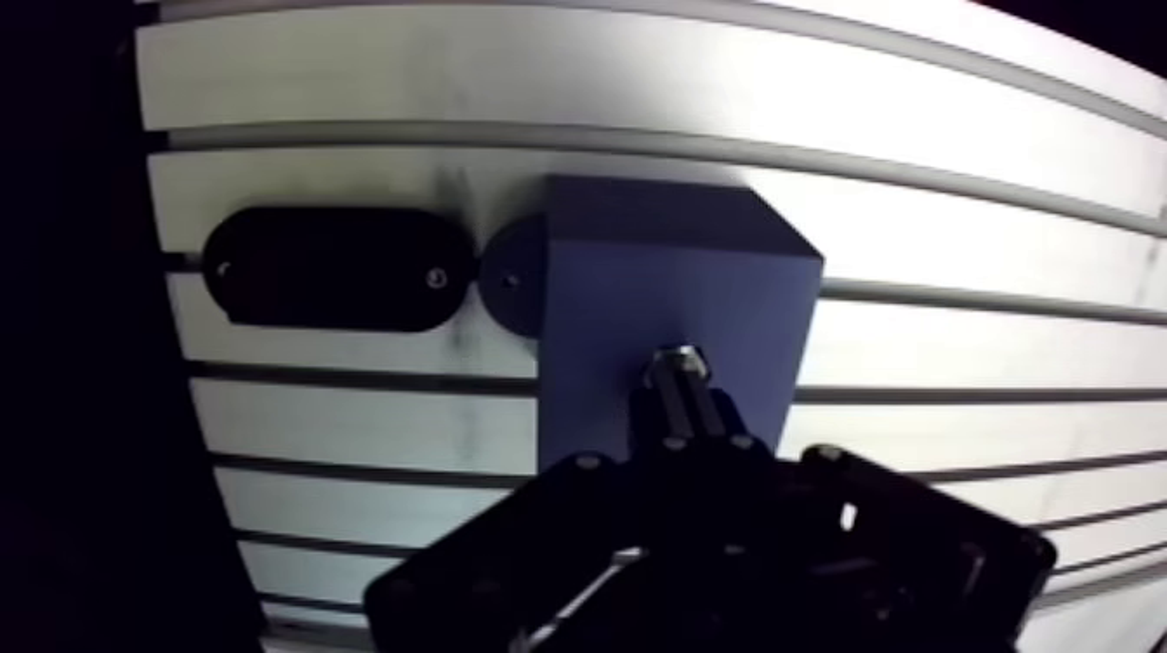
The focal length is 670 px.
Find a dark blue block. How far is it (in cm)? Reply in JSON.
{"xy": [683, 266], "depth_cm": 16.9}
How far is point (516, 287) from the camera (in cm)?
23.6
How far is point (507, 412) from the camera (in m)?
0.272
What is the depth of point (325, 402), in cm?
26.8
